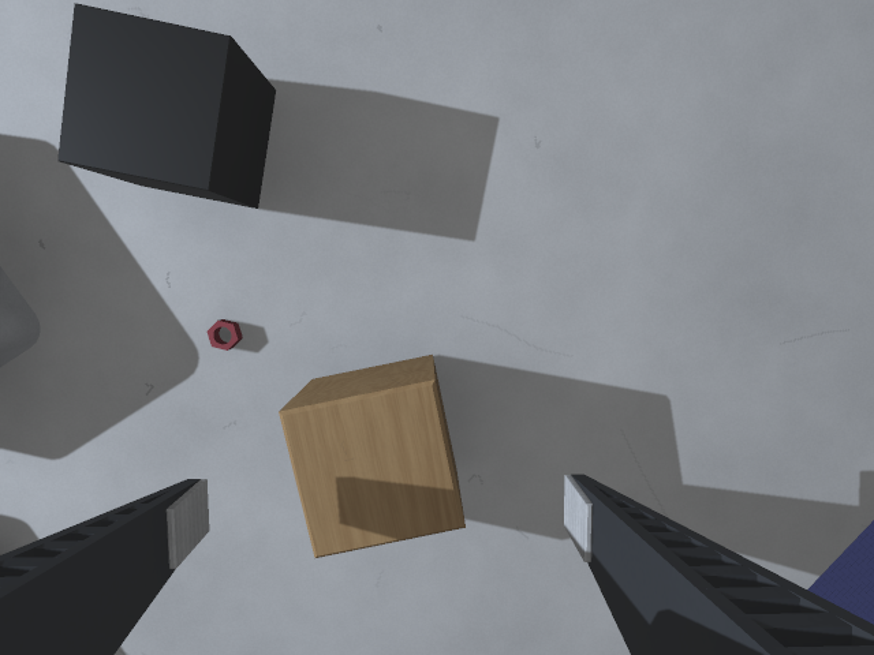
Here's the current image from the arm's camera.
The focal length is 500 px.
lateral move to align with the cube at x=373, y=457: 5 mm to the left
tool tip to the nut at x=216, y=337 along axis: 58 mm
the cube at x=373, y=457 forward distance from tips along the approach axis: 17 mm
